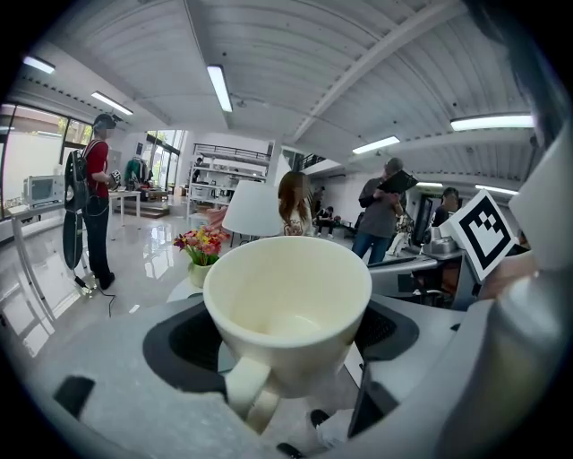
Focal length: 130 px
Need depth of pixel (325, 122) from the camera. -> 2.32 m
I need to know: is pixel (182, 228) over 1.2 m from the camera? Yes or no? -> yes
What's the z-distance of the cream cup @ (288, 296) from the camera? -> 0.10 m
How far apart, point to point, are the cream cup @ (288, 296) and pixel (409, 206)? -> 6.07 m
Can you see whether pixel (229, 174) or pixel (200, 285) is farther from the camera? -> pixel (229, 174)
